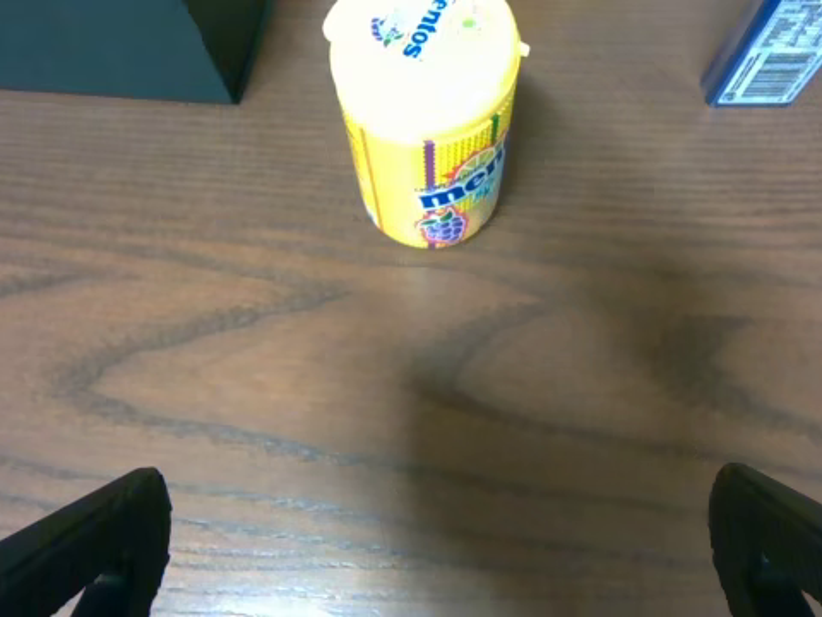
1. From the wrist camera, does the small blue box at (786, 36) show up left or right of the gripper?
right
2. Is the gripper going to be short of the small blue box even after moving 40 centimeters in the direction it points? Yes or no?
no
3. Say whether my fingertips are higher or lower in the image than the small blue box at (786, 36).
lower
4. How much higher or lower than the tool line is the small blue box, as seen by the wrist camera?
up: 7.8 centimeters
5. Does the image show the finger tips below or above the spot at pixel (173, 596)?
above
